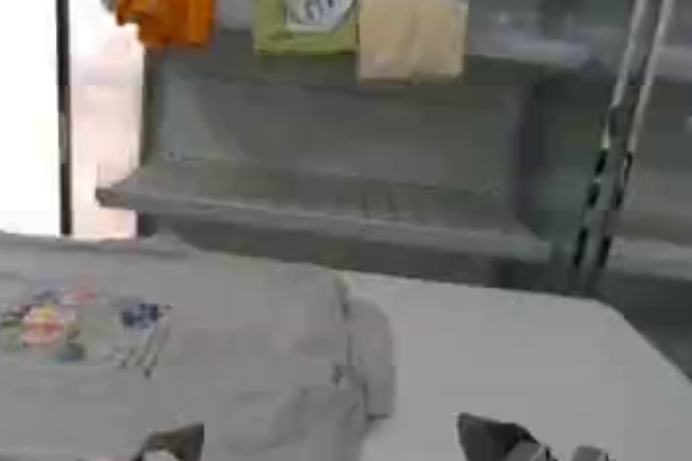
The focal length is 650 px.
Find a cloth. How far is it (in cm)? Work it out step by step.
Pixel: (415, 20)
Endpoints: (361, 32), (466, 36)
Size in pixels = sqrt((466 - 361)^2 + (36 - 32)^2) = 105 px
Physical size ≈ 18.7 cm
Distance = focal length * physical size / size in pixels = 650 * 18.7 / 105 = 115.8 cm
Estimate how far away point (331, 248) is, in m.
1.623
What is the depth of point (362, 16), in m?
1.141
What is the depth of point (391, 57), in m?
1.151
